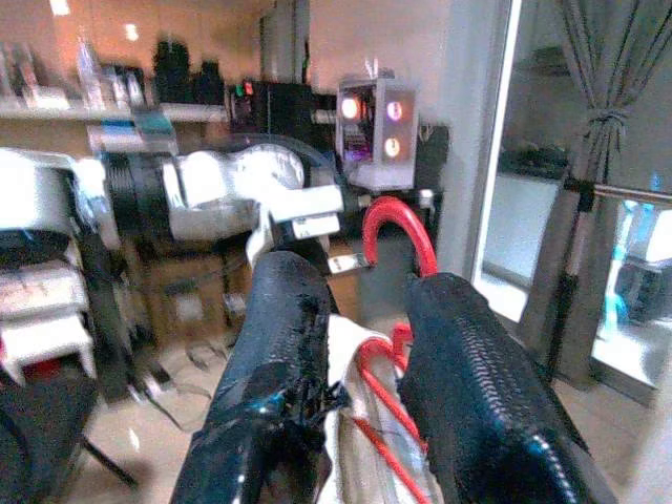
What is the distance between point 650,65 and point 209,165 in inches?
48.87

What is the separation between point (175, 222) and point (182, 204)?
0.015m

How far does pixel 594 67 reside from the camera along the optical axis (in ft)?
3.753

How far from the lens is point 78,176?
302 millimetres

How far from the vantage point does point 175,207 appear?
0.322m

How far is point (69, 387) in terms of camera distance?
3.110 ft

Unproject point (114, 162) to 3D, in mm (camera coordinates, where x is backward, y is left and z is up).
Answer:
(-309, 162, 63)

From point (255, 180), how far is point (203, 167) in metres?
0.041

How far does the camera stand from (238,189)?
0.330 meters

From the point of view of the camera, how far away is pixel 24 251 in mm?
280

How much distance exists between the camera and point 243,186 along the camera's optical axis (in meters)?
0.330

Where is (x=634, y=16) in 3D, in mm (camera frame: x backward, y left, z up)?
(-1063, -765, 589)

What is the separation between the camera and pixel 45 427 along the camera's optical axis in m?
0.885

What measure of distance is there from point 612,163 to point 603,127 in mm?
105

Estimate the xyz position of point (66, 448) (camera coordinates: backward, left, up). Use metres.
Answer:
(-0.866, 0.555, -0.417)

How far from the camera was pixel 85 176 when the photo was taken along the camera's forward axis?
0.303m

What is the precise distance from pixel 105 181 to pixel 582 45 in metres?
1.295
